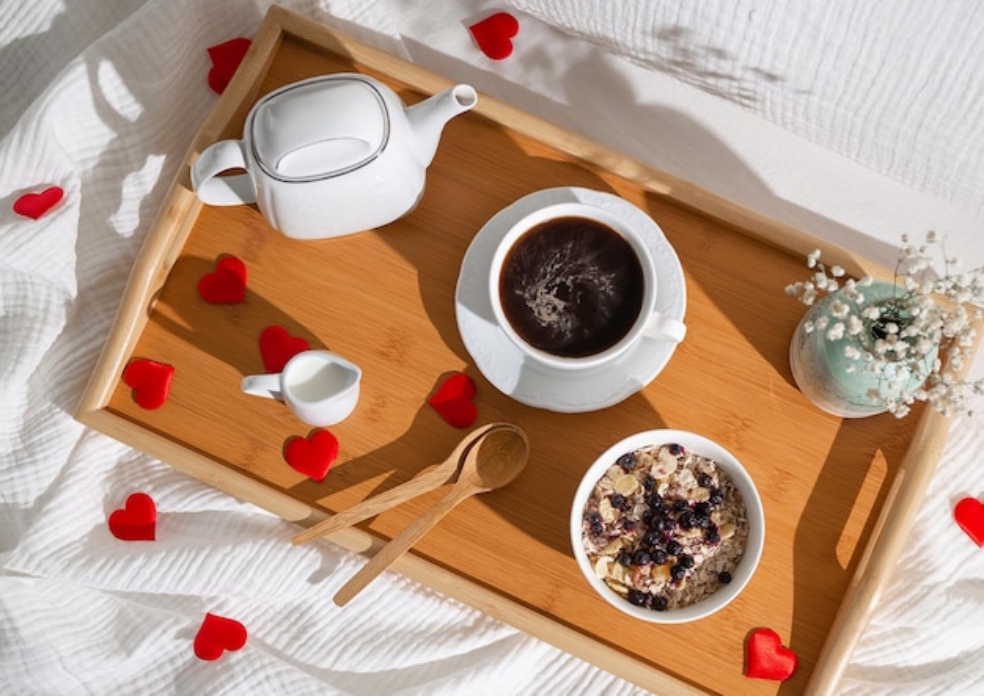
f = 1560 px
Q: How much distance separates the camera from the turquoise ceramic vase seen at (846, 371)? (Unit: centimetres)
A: 96 cm
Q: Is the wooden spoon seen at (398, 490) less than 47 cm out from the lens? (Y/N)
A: N
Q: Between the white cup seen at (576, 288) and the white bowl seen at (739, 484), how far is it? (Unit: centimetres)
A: 16 cm
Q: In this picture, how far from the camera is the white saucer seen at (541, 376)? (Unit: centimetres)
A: 101 cm
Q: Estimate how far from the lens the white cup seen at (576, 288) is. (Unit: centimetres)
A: 100 cm
